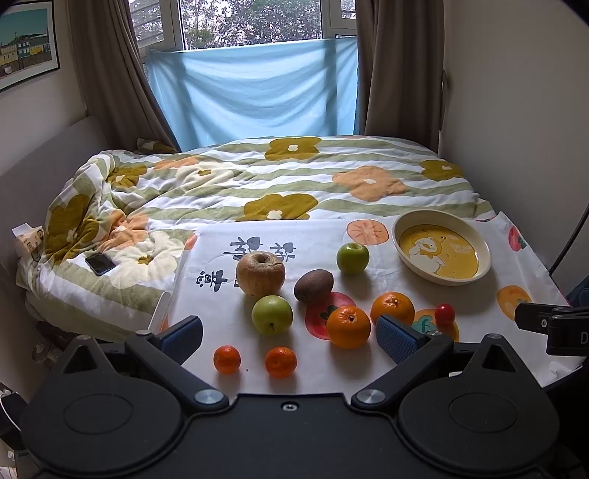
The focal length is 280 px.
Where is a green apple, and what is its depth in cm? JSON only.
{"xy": [272, 311], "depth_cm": 35.0}
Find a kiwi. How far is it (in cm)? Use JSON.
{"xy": [316, 283], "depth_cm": 39.6}
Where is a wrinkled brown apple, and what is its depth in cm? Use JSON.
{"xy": [260, 273], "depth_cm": 37.9}
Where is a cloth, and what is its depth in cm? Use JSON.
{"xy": [399, 34], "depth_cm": 104.0}
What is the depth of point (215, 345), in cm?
36.3
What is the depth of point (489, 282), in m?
0.404
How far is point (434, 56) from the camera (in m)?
1.101
